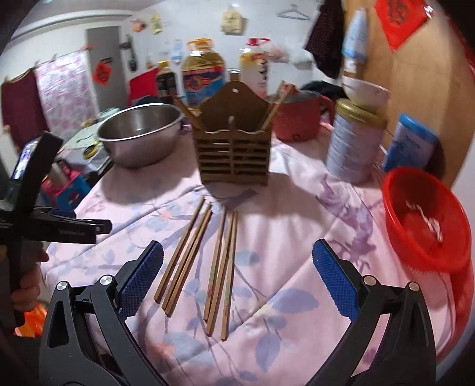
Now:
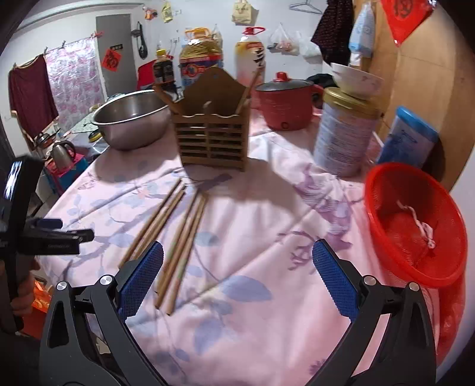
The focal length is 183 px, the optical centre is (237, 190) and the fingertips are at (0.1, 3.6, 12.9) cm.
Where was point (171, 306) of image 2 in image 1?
[225, 331]
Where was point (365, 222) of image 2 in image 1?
[382, 224]
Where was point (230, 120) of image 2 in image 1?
[257, 136]
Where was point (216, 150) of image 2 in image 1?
[240, 166]
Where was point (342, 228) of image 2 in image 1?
[365, 232]
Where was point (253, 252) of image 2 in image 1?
[295, 265]
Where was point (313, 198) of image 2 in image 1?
[336, 207]
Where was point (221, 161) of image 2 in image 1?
[245, 177]
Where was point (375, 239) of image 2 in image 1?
[397, 238]
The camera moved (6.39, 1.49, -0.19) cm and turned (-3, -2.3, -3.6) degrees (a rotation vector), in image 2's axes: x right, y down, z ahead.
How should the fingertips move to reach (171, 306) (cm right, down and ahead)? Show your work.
Match in image 1: (225, 331)
Lens distortion: too large to triangulate
Depth by eye ~ 18.4 cm
Right of the camera ~ -8.3 cm
Down from the camera ~ 14.5 cm
Offset = (right, down, depth) - fingertips = (-8.3, 14.5, 18.4) - (0.1, 3.6, 12.9) = (-8.4, 10.9, 5.5) cm
Between the fingers? no
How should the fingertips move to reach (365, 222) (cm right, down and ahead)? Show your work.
Match in image 1: (382, 224)
Lens distortion: too large to triangulate
Depth by eye ~ 25.8 cm
Right of the camera ~ 22.0 cm
Down from the camera ~ 5.5 cm
Offset = (right, down, depth) - fingertips = (22.0, 5.5, 25.8) - (0.1, 3.6, 12.9) = (21.9, 1.9, 12.9) cm
Between the fingers? no
